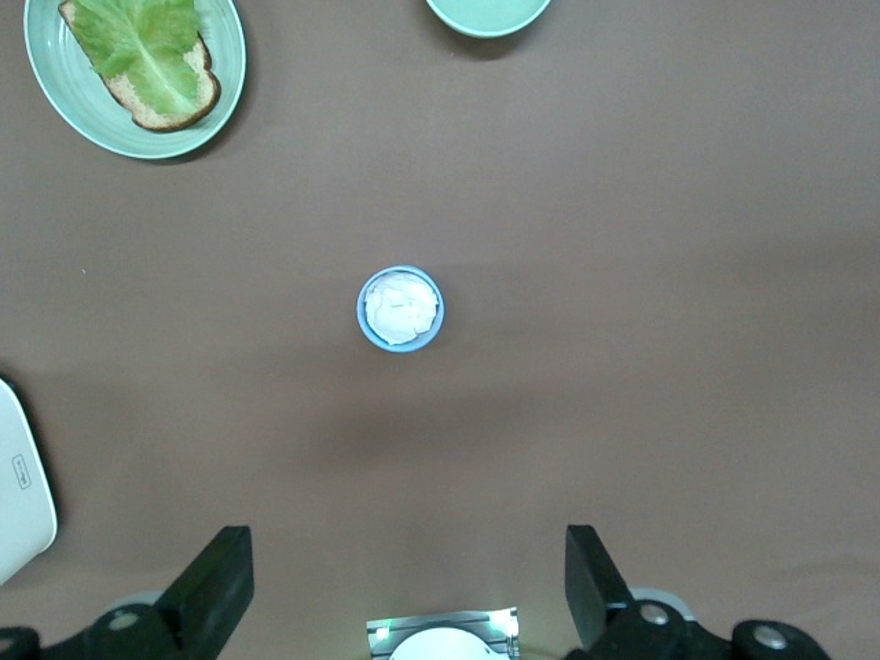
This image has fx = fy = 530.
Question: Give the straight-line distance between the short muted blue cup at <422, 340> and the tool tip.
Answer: 0.341 meters.

